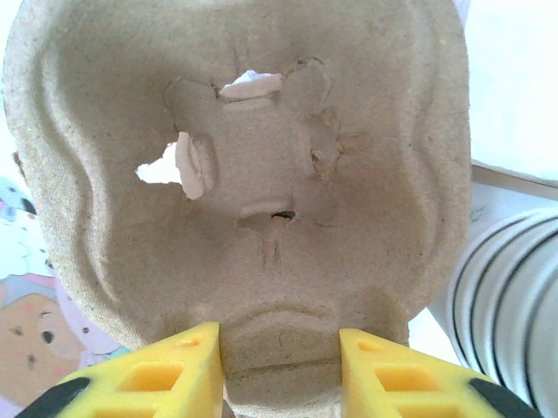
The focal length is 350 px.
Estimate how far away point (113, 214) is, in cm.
8.7
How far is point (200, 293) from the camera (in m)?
0.099
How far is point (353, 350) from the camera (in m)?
0.076
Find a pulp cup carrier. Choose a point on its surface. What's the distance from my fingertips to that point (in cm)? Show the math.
Where the fingertips would meet: at (280, 342), depth ~ 9.3 cm
Pulp cup carrier: at (243, 175), depth ~ 12.1 cm
Forward = object depth - fingertip depth = 12.1 - 9.3 = 2.8 cm
Right of the fingertips ~ -1.3 cm
Down from the fingertips ~ -4.8 cm
Total distance = sqrt(forward**2 + right**2 + down**2) = sqrt(2.8**2 + (-1.3)**2 + (-4.8)**2) = 5.7 cm
